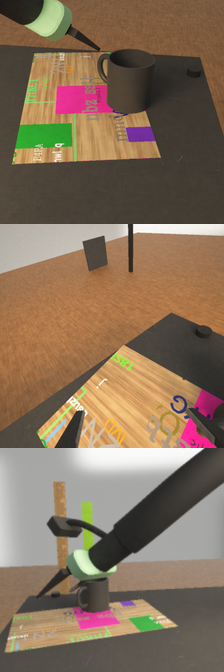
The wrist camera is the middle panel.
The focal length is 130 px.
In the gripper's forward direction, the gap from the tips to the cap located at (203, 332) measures 0.143 m.
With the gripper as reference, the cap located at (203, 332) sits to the right.
